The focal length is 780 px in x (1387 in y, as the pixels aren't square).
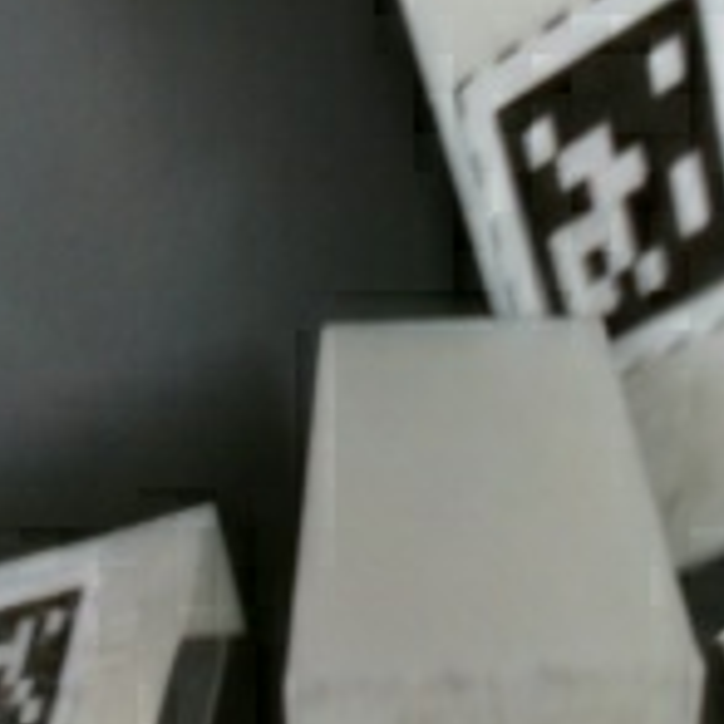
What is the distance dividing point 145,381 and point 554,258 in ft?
0.217

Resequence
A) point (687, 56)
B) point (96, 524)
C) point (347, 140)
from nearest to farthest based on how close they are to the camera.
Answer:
point (687, 56) < point (347, 140) < point (96, 524)

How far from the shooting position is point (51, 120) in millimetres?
113

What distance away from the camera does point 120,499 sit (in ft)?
0.445

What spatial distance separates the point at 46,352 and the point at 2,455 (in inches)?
0.60

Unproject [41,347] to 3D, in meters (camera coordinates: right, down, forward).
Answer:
(-0.050, -0.001, 0.126)

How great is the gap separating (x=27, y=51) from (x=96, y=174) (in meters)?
0.013

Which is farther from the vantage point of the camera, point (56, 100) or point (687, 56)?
point (56, 100)

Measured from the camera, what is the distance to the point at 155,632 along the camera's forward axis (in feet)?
0.404

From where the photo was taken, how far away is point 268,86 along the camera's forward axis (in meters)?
0.109

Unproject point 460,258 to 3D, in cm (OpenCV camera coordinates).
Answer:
(1.5, -0.9, 11.6)

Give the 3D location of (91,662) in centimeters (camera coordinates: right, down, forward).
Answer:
(-4.1, 2.5, 12.4)

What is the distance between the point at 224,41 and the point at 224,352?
0.097 feet

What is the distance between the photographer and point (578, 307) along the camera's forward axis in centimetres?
10.3

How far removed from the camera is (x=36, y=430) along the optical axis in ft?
0.432

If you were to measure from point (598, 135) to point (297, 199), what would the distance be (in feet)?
0.145

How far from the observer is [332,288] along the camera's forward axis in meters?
0.120

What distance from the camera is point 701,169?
9.5 centimetres

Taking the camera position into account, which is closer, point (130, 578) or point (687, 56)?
point (687, 56)

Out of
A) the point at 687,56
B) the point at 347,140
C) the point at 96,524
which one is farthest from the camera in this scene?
the point at 96,524

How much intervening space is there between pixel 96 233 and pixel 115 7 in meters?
0.021

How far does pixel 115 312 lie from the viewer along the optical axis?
4.85 inches

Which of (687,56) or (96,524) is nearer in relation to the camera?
(687,56)
